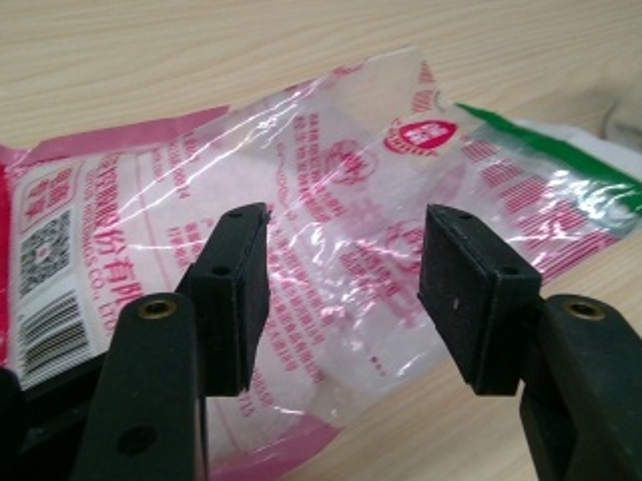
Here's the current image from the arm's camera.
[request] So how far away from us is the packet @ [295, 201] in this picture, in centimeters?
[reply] 14.3 centimeters
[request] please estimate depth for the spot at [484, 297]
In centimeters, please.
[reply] 7.9 centimeters
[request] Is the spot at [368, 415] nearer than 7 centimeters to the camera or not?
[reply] nope
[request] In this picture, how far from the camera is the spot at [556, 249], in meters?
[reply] 0.127 meters
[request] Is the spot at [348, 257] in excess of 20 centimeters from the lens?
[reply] nope
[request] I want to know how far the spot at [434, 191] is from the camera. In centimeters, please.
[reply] 14.6 centimeters
